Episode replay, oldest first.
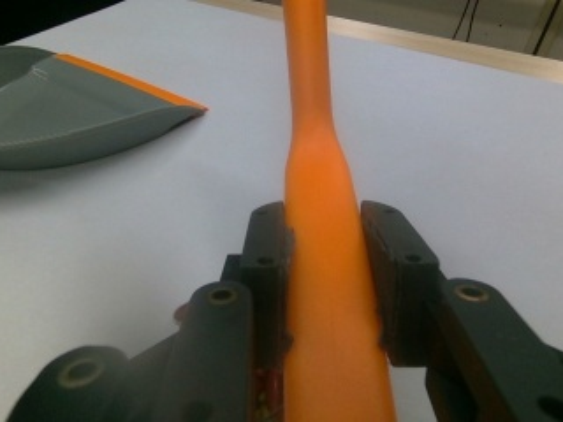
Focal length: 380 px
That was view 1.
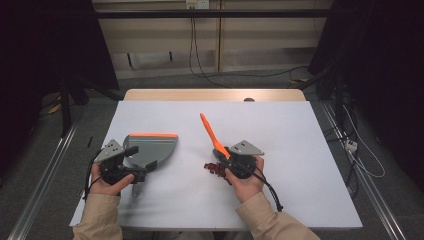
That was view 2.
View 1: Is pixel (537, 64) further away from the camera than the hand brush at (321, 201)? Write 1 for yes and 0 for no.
1

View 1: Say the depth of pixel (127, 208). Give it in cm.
21.1

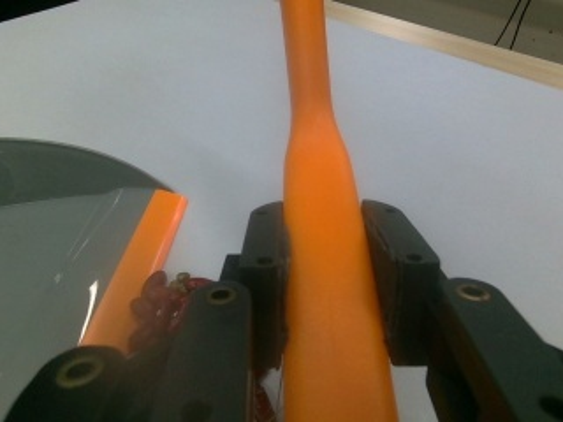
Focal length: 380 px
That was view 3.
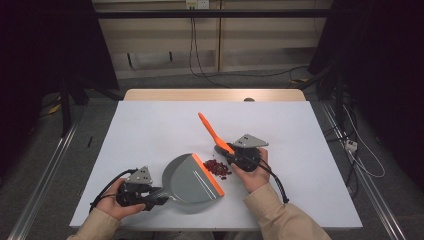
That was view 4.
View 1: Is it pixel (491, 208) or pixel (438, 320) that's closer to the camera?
pixel (438, 320)

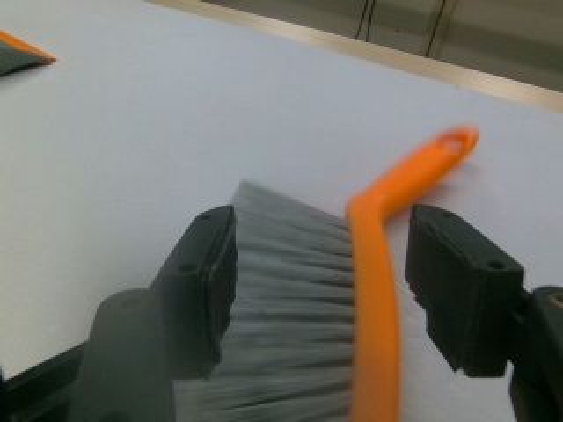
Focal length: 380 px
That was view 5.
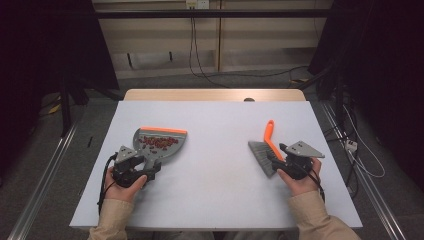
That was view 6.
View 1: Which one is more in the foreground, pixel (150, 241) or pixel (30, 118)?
pixel (150, 241)

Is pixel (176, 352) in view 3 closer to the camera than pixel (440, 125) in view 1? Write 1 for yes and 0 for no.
1

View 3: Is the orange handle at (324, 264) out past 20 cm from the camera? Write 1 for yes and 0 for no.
0

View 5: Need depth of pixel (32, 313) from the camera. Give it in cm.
15.2

